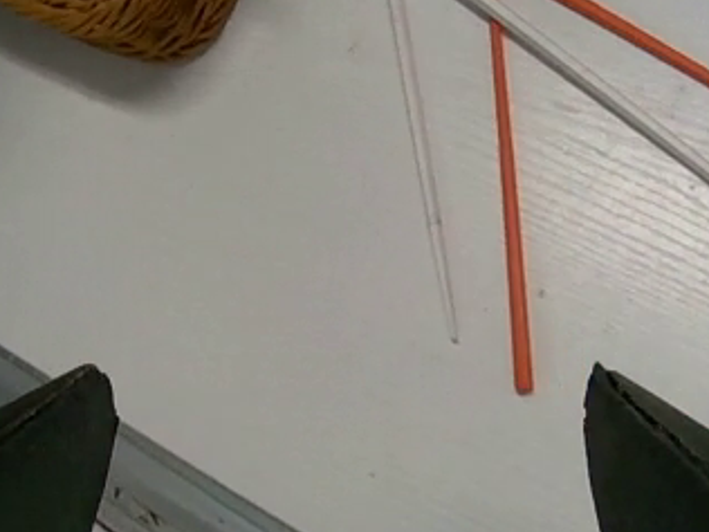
Operator: Would you say point <185, 488> lies more than 0.17m from where the camera is?
A) No
B) Yes
Robot: B) Yes
Operator: How far is it from point <171, 488> over to point <149, 102>?
A) 0.19m
B) 0.41m
Robot: A) 0.19m
Operator: What's the camera depth reading for point <90, 308>?
A) 0.43m
B) 0.23m
C) 0.12m
D) 0.07m
Robot: A) 0.43m
Operator: How much more remote from the camera is point <102, 63> than point <171, 488>?
A) 0.04m
B) 0.06m
Robot: B) 0.06m
